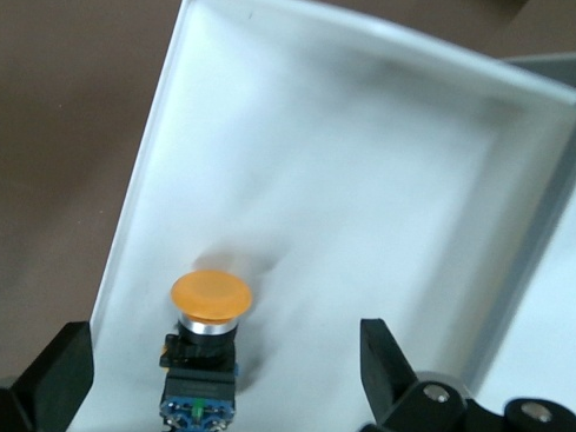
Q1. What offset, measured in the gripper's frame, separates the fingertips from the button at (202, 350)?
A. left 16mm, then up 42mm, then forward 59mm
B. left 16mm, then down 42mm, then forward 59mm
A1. B

